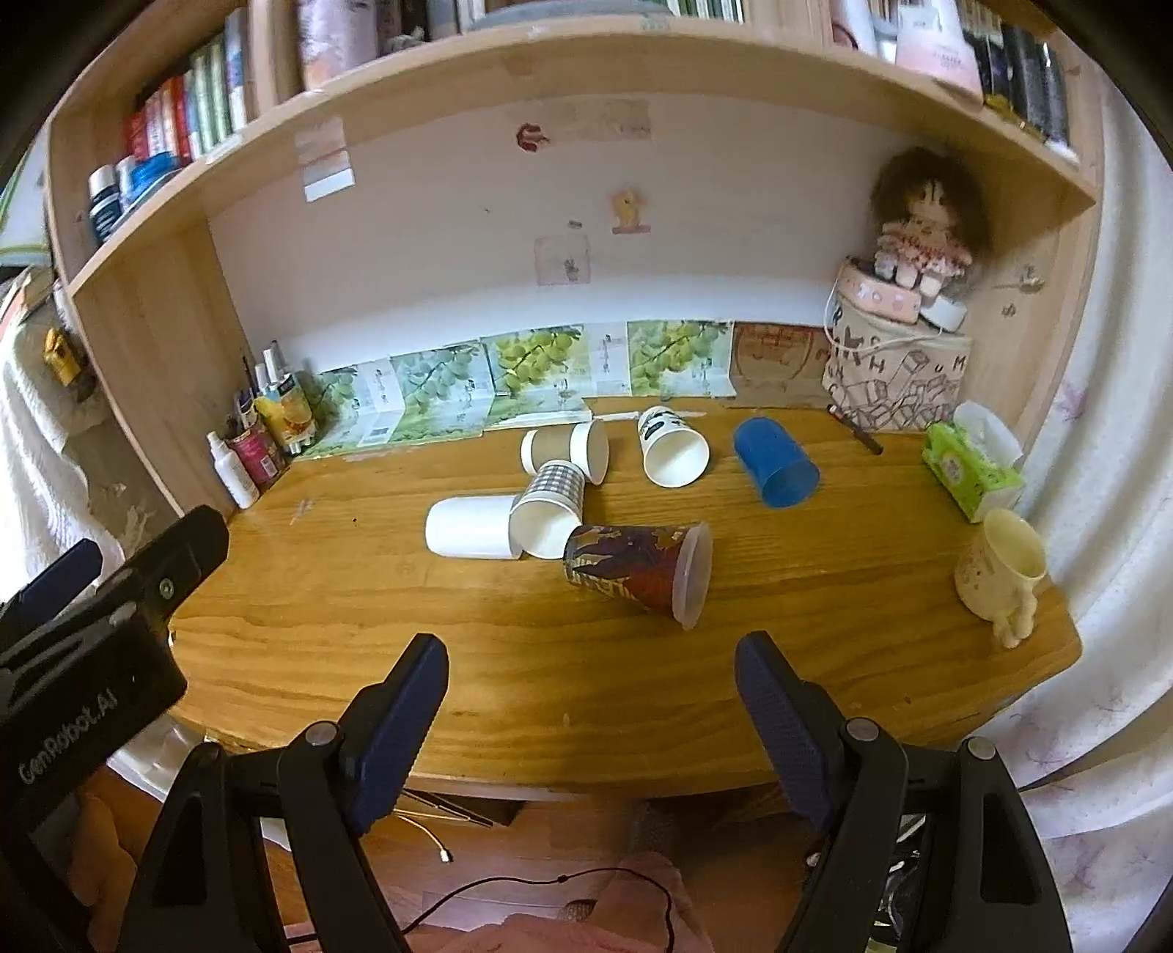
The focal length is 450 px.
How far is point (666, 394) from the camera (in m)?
0.640
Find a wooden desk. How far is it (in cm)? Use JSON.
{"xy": [512, 660], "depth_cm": 36.5}
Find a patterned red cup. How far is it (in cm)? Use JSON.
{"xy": [637, 572], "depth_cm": 35.1}
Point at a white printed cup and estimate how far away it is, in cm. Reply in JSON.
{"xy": [671, 448], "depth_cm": 47.8}
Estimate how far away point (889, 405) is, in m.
0.514
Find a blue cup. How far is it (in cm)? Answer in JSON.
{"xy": [777, 461], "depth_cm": 43.4}
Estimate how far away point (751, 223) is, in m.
0.481
